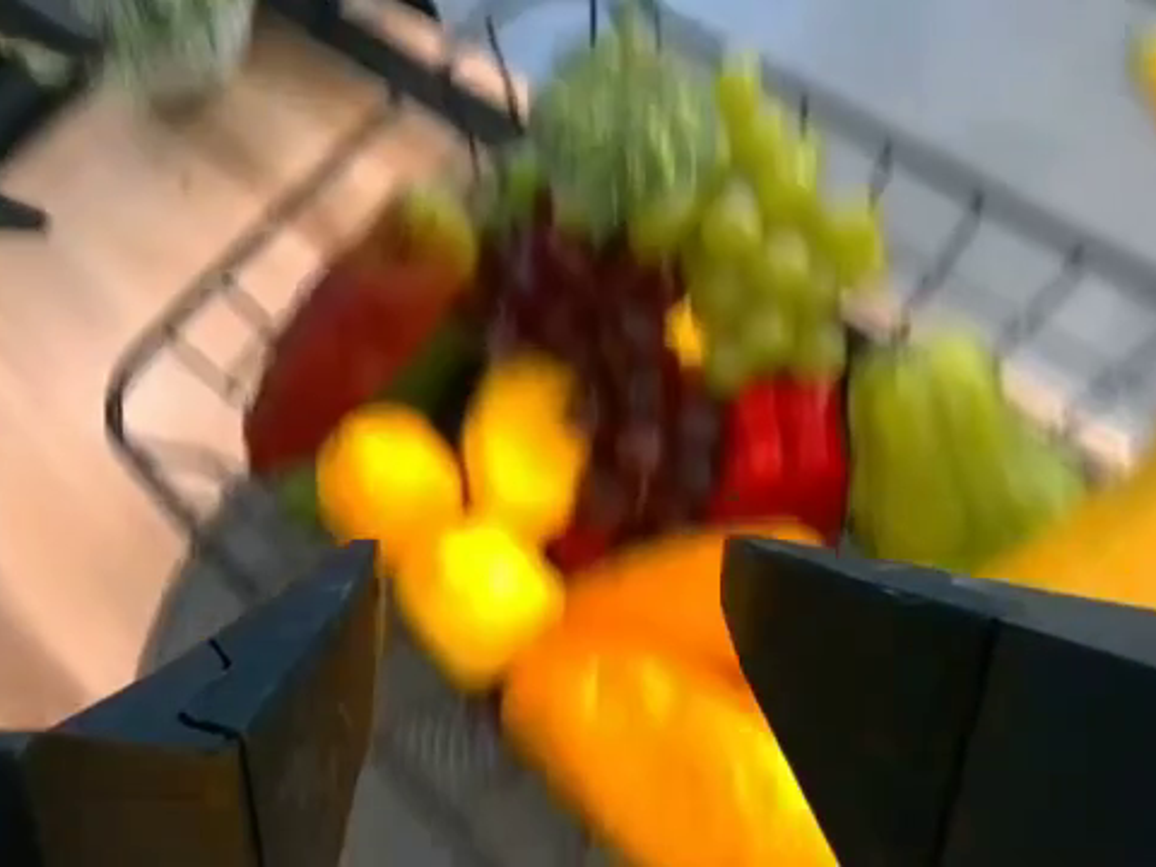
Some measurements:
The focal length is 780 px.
Would sliding the banana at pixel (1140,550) rightward in the image start closing the horizontal gap to the pepper at pixel (788,466)?
Answer: no
If this image were projected onto a thin translucent screen, which side of the banana would the pepper at pixel (788,466) seem to be on, right or left, to someone standing beside the projector?
Answer: left
